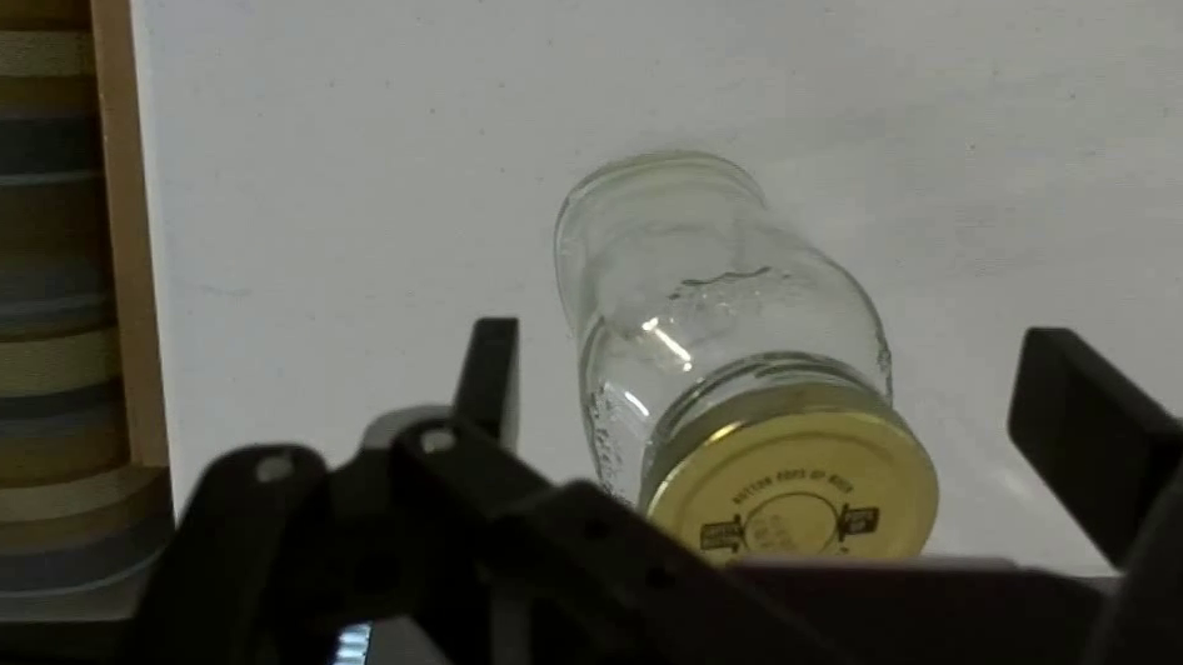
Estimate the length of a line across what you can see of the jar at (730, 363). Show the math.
Physical size ≈ 7.8 cm
Endpoints: (581, 392), (883, 335)
Size in the image = √((883 − 581)² + (392 − 335)²) = 307 px
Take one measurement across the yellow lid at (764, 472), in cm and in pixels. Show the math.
Physical size ≈ 6.1 cm
Endpoints: (650, 475), (933, 468)
Size in the image = √((933 − 650)² + (475 − 468)²) = 283 px
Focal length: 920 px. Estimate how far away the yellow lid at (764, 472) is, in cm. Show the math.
Depth = focal length × physical size / size in the image = 920 × 6.1 / 283 = 19.8 cm
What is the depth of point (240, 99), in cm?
32.6
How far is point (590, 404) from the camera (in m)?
0.238
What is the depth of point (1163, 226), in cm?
38.3
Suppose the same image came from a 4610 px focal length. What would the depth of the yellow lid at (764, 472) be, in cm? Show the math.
Depth = focal length × physical size / size in the image = 4610 × 6.1 / 283 = 99.4 cm
